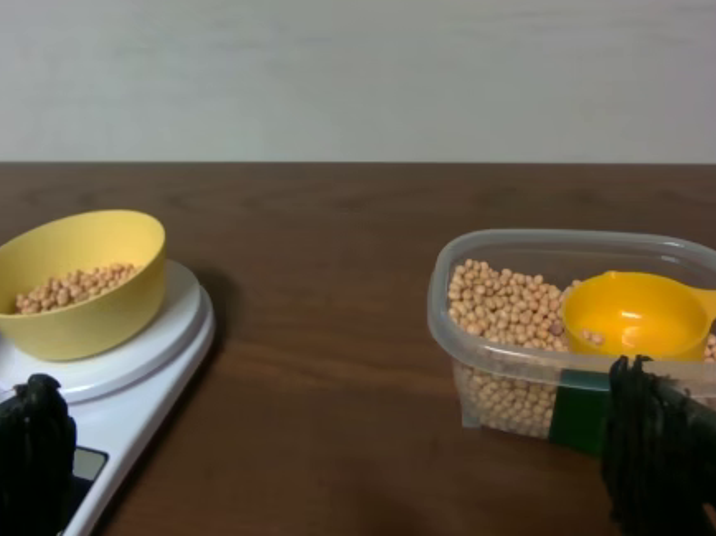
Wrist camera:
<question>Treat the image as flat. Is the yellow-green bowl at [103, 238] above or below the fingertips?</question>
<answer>Above</answer>
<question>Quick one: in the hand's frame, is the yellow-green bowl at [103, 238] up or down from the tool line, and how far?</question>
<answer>89 millimeters down</answer>
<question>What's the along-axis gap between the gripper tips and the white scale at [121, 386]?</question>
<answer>173 millimeters</answer>
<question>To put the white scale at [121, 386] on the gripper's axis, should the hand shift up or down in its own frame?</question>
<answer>Down</answer>
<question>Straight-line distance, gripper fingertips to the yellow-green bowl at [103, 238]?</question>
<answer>331 millimeters</answer>
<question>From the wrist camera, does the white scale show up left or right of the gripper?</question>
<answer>Left</answer>
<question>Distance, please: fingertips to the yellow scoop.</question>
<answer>257 millimeters</answer>
